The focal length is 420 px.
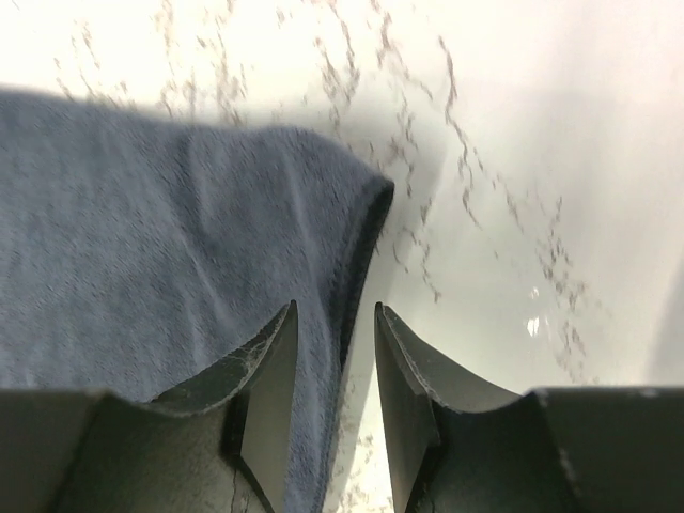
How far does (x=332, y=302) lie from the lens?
0.157 meters

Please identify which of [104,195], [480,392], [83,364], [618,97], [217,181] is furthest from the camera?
[83,364]

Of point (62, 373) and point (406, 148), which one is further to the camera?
point (62, 373)

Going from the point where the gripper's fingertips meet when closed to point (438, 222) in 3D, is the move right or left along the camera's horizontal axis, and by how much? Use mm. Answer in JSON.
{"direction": "right", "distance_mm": 40}

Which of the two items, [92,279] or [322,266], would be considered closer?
[322,266]

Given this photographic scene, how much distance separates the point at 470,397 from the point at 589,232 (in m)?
0.101

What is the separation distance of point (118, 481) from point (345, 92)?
0.157 meters

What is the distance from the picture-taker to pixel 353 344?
181mm

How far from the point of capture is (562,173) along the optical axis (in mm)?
144

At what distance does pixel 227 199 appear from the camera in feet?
0.549

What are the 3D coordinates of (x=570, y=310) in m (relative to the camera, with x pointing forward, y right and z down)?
(0.149, 0.083, 0.019)

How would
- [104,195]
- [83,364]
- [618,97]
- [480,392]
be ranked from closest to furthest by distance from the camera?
[480,392], [618,97], [104,195], [83,364]

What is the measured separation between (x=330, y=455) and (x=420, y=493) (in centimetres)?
13.3

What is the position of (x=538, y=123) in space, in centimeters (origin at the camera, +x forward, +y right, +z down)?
(14.5, 6.9, -4.7)

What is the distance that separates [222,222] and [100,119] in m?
0.089

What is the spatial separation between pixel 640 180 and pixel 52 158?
0.866 feet

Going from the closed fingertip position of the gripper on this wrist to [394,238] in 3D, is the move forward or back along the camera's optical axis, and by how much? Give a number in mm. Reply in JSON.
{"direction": "forward", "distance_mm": 19}

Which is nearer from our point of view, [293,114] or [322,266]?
[322,266]

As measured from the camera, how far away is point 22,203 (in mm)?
231

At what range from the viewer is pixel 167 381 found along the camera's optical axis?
0.211 m

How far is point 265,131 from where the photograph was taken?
0.501 feet

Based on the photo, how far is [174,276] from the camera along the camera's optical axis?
0.192m

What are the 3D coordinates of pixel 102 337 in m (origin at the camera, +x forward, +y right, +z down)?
(0.222, -0.128, 0.043)

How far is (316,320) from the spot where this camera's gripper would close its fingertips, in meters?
0.018

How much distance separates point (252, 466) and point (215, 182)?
0.394ft

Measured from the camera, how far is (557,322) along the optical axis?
152 mm

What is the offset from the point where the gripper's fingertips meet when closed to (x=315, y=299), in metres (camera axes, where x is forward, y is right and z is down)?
(0.013, -0.008, -0.004)
